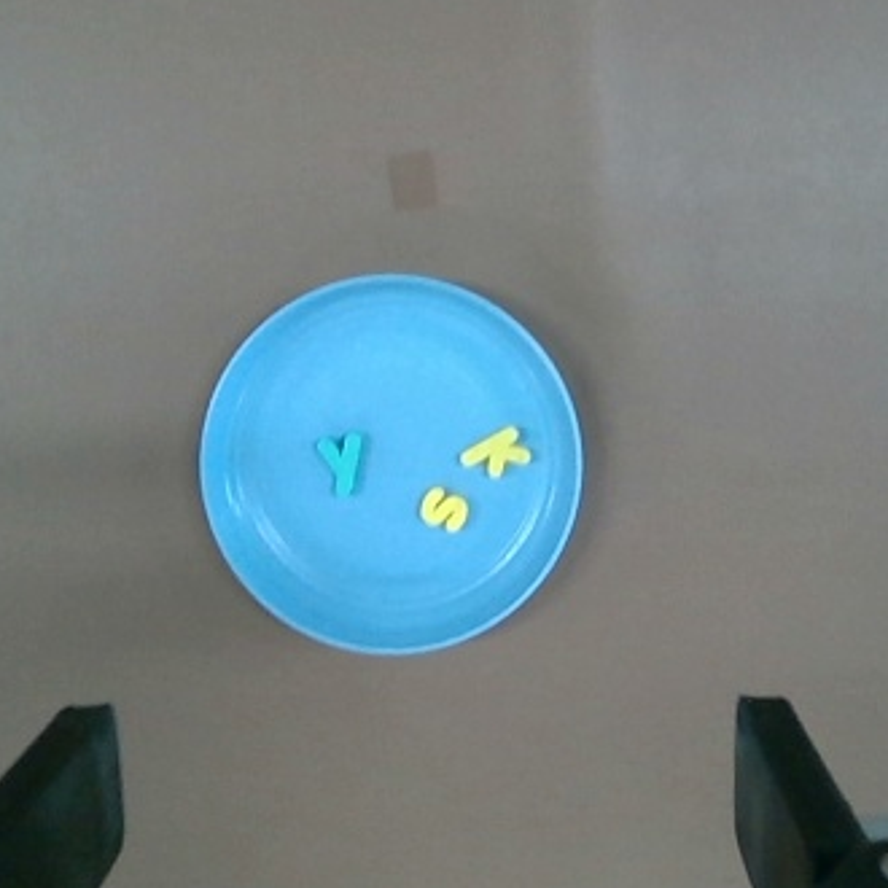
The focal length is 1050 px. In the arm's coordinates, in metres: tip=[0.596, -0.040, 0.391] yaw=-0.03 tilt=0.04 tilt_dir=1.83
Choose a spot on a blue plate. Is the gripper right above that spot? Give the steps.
Blue plate: at (343, 531)
Spot straight below the gripper: (488, 404)
Gap right in the picture ≈ -0.079 m
Gap up in the picture ≈ -0.067 m
Picture right, in the arm's axes = (cos(yaw), sin(yaw)) = (cos(-0.03), sin(-0.03)) = (1.000, -0.030)
Picture up, in the arm's axes = (-sin(yaw), cos(yaw)) = (0.030, 1.000)
Move = gap right × picture right + gap up × picture up = -0.079 × (1.000, -0.030) + (-0.067) × (0.030, 1.000) = (-0.081, -0.065) m
Target = tip + move = (0.596, -0.040) + (-0.081, -0.065) = (0.515, -0.105) m
Distance to move = √((-0.081)² + (-0.065)²) = 0.104 m
Lined up (within 0.02 m)? 0.104 ≥ 0.02, so no
